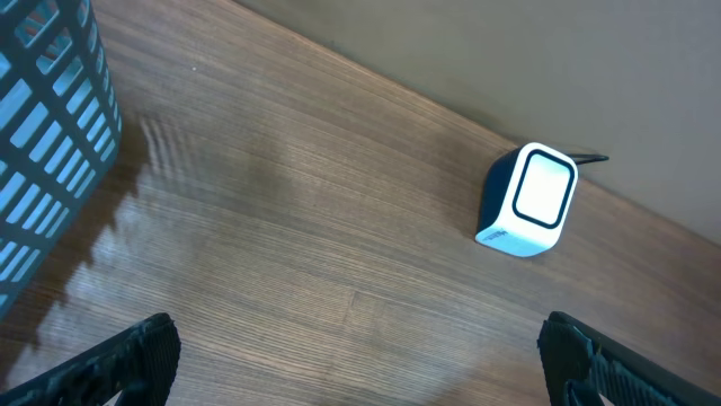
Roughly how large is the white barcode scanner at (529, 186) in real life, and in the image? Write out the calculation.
Physical span ≈ 13.9 cm
Endpoints: (508, 253), (543, 146)
Span in the image = √((543 − 508)² + (253 − 146)²) = 113 px
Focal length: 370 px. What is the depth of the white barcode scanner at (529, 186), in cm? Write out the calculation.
Distance = focal length × physical span ÷ span in the image = 370 × 13.9 ÷ 113 = 45.5 cm
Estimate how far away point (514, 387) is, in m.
0.432
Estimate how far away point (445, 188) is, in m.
0.477
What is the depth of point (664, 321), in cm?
54.2
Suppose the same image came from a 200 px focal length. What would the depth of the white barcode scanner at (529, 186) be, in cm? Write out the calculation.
Distance = focal length × physical span ÷ span in the image = 200 × 13.9 ÷ 113 = 24.6 cm
